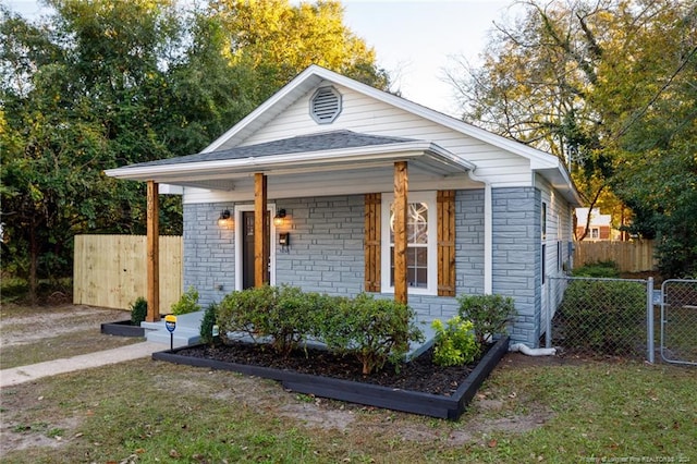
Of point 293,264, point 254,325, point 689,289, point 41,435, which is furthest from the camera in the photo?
point 689,289

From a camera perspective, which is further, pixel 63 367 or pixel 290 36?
pixel 290 36

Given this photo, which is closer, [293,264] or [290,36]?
[293,264]

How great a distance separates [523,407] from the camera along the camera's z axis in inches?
175

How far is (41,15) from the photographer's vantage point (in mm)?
12578

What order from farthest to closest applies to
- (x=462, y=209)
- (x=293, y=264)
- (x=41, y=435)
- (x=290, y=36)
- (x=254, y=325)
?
(x=290, y=36), (x=293, y=264), (x=462, y=209), (x=254, y=325), (x=41, y=435)

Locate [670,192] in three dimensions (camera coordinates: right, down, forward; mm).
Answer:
(7168, -885, 10102)

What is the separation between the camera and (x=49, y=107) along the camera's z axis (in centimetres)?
1191

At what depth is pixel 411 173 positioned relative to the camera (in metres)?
6.98

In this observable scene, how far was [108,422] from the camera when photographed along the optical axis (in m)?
4.02

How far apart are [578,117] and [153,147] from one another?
1452 cm

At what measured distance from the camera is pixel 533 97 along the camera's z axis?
58.2 feet

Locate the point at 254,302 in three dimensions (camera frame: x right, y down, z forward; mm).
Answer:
(-1177, 878, 5668)

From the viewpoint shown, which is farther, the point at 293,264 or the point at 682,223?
the point at 682,223

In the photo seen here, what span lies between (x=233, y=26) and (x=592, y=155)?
628 inches

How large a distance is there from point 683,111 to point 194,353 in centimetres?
1037

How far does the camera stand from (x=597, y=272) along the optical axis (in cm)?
1121

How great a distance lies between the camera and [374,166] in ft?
19.4

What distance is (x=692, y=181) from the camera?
378 inches

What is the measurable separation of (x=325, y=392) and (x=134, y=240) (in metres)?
7.44

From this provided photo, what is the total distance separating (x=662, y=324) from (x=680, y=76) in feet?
19.1

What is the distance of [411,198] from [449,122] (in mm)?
1308

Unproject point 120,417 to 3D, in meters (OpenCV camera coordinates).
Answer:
(-2.08, 1.69, 4.12)
